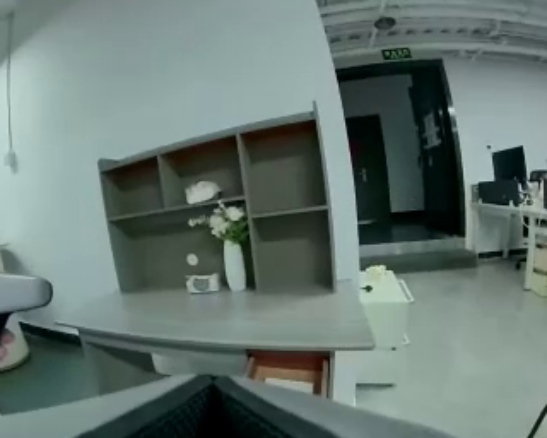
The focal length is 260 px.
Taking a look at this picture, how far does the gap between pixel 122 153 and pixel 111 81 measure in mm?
368

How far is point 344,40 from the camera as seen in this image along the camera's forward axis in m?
2.86

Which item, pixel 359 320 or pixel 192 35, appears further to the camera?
pixel 192 35

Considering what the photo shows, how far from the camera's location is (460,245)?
3316 mm

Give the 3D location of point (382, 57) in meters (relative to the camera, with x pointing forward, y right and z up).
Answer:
(3.000, 1.397, 2.004)

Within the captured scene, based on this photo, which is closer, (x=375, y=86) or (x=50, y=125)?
(x=50, y=125)

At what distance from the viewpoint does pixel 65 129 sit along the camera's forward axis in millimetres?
1081

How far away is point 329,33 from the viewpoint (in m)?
2.72

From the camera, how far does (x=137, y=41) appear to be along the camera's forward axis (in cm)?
97.6

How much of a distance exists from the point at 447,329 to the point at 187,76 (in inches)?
89.30

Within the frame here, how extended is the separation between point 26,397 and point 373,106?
5176mm

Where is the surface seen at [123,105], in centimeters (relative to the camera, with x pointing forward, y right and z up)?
(101.0, -64.9, 53.6)

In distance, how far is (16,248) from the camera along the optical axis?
48.68 inches

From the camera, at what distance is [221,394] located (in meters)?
0.09

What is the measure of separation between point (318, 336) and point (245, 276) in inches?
17.34

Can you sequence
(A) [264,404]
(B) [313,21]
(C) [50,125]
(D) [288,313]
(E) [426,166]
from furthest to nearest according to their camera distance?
(E) [426,166], (C) [50,125], (B) [313,21], (D) [288,313], (A) [264,404]

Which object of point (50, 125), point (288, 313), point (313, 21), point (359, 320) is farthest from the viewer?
point (50, 125)

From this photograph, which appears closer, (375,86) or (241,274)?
(241,274)

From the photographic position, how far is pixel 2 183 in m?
1.22

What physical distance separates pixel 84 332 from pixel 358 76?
13.475 feet

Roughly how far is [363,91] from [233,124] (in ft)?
12.85

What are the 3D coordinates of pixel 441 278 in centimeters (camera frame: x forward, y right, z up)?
(274.3, 193.3, -61.4)

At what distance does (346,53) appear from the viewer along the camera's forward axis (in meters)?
3.06
